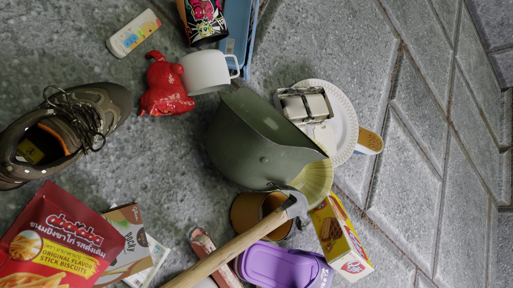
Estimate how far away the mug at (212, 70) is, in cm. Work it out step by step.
Edges: (180, 77), (238, 64)
Physical span: about 11.4 cm
Apparent span = sqrt((238 - 180)^2 + (77 - 64)^2) = 59 px
Focal length: about 370 px
Distance from the camera = focal length * physical span / apparent span = 370 * 11.4 / 59 = 71.5 cm
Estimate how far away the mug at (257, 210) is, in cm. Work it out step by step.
Edges: (229, 218), (293, 218)
Physical span: about 13.4 cm
Apparent span = 293 - 229 = 64 px
Distance from the camera = focal length * physical span / apparent span = 370 * 13.4 / 64 = 77.5 cm
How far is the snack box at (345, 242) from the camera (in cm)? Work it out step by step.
Edges: (321, 202), (358, 279)
Physical span: about 20.3 cm
Apparent span = sqrt((358 - 321)^2 + (279 - 202)^2) = 85 px
Distance from the camera = focal length * physical span / apparent span = 370 * 20.3 / 85 = 88.4 cm
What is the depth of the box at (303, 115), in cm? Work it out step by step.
Edges: (273, 95), (336, 149)
Physical span: about 20.7 cm
Apparent span = sqrt((336 - 273)^2 + (149 - 95)^2) = 83 px
Distance from the camera = focal length * physical span / apparent span = 370 * 20.7 / 83 = 92.3 cm
